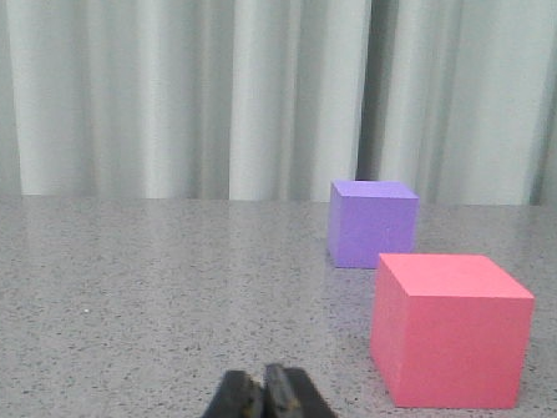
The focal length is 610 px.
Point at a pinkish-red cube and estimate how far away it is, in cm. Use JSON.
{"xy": [452, 316], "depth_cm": 28.7}
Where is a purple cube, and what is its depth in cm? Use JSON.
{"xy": [373, 213], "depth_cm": 48.1}
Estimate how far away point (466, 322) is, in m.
0.289
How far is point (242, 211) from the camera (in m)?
0.656
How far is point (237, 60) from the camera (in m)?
0.658
